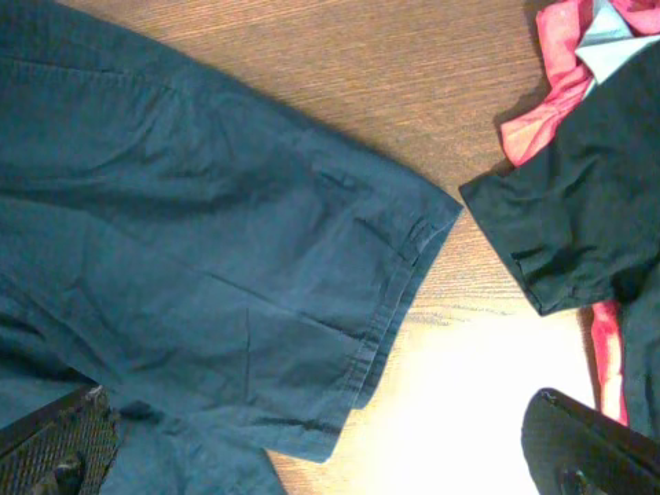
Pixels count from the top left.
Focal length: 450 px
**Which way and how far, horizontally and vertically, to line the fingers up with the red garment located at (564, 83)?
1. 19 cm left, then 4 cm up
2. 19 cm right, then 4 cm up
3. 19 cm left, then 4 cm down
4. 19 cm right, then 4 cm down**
2

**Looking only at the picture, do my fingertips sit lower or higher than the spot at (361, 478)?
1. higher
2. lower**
1

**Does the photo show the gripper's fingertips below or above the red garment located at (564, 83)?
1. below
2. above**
1

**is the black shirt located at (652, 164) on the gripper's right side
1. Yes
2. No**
1

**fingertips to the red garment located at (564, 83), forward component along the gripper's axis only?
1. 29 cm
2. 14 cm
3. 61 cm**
1

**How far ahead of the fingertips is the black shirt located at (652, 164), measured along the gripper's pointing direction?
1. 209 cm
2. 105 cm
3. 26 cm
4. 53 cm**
3

